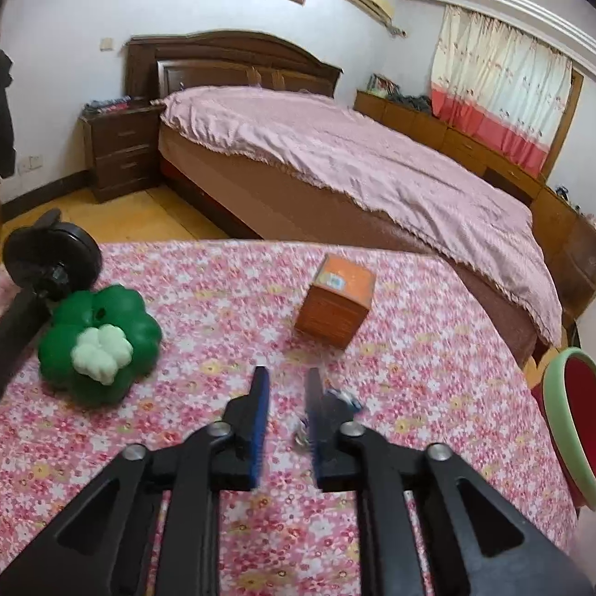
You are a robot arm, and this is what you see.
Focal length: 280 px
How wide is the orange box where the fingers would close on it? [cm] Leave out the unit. 4.2
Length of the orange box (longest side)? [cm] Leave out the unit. 6.2
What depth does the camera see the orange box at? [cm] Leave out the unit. 18.6
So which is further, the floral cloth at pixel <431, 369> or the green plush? floral cloth
